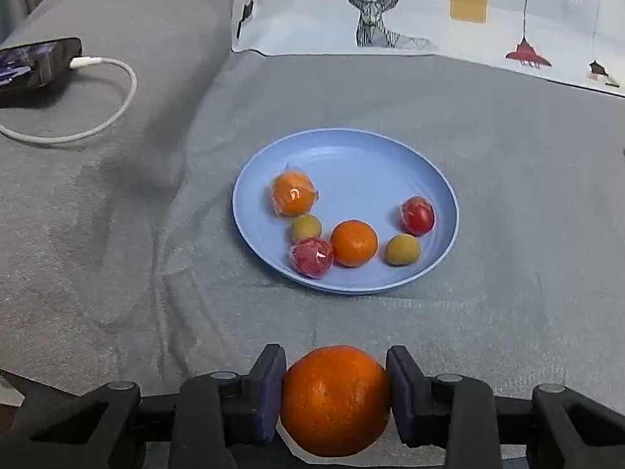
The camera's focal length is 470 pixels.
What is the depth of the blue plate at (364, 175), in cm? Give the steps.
Real size: about 19.7 cm
Edge pixels: (233, 211), (458, 211)
Apparent size = 458 - 233 = 225 px
Distance from the camera = focal length * real size / apparent size = 470 * 19.7 / 225 = 41.2 cm
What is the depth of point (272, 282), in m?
0.369
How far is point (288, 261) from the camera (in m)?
0.381
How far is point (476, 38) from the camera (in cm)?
67.6
